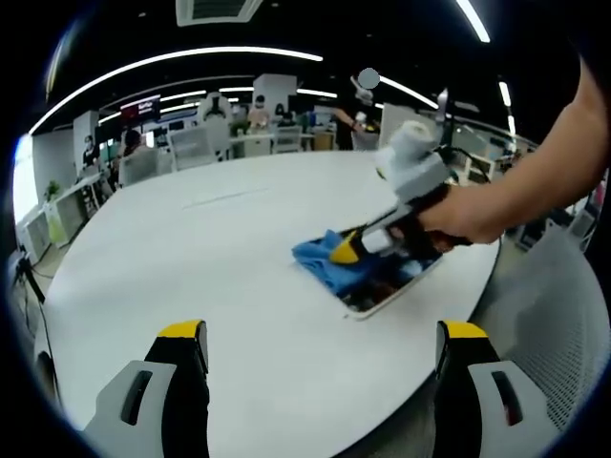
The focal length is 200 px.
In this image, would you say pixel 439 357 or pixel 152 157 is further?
pixel 152 157

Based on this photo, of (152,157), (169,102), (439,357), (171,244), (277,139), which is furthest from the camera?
(169,102)

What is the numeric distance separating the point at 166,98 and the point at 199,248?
22.453ft

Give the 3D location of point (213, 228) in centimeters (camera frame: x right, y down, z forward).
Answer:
(-20.7, -0.9, 37.2)

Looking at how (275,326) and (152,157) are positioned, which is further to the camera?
(152,157)

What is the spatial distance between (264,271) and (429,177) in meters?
0.236

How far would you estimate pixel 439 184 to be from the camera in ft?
0.585

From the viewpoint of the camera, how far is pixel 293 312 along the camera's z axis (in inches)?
8.60

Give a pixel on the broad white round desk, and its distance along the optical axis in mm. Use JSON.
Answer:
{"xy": [191, 258], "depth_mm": 287}

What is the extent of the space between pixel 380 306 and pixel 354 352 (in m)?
0.070

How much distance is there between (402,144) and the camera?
0.175 m

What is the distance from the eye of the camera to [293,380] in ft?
0.484

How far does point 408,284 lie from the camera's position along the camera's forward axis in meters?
0.256

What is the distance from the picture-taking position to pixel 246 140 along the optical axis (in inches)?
103.50

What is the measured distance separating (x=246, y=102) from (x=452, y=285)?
663.9cm

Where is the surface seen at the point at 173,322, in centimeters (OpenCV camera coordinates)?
(-16.9, 10.6, 17.8)

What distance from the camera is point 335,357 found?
0.171 meters

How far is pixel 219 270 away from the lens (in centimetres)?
27.0
